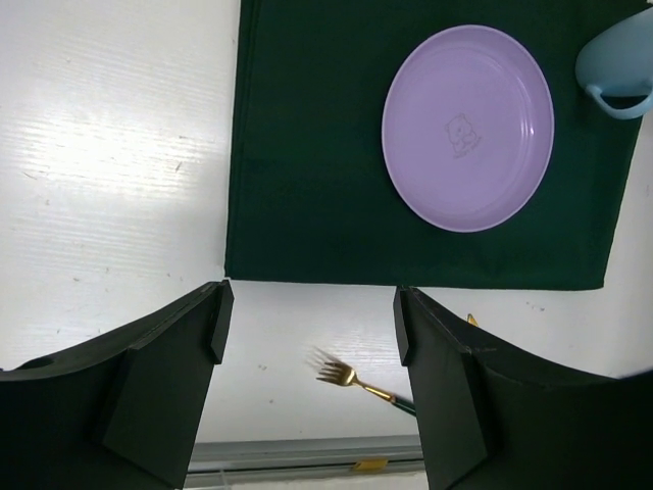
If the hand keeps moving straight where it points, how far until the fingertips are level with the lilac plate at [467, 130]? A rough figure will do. Approximately 11 in.
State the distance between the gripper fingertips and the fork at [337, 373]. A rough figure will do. 12 in, roughly.
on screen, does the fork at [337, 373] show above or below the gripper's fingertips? In the image, the fork at [337, 373] is below the gripper's fingertips.
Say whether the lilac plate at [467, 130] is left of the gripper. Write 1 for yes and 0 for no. 0
